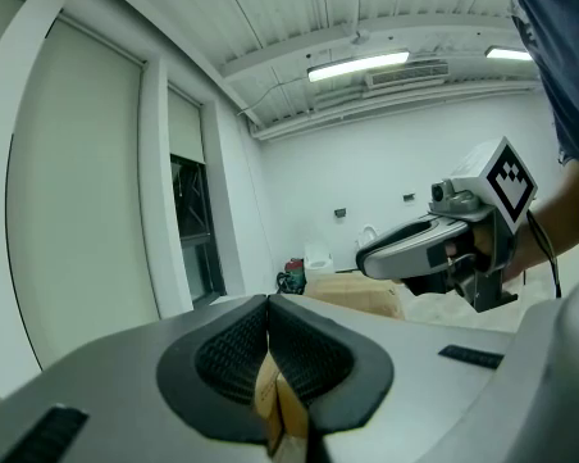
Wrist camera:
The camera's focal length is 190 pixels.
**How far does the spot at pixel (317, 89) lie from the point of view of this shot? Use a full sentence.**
Looking through the camera, the spot at pixel (317, 89) is about 94.5 in away.

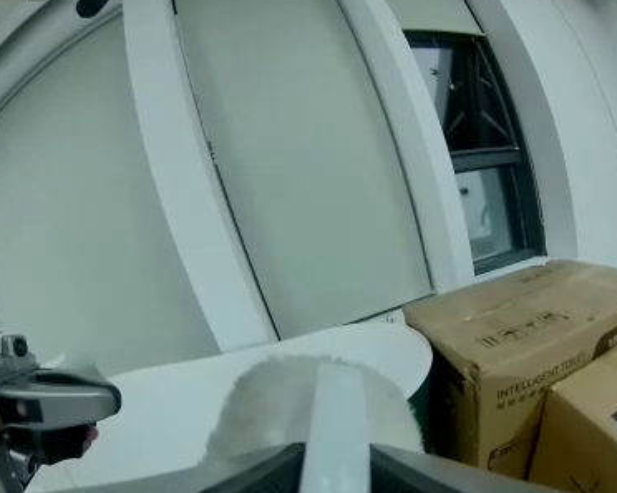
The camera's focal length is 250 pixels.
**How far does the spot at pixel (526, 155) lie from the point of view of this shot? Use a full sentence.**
Looking through the camera, the spot at pixel (526, 155) is about 47.2 in away.

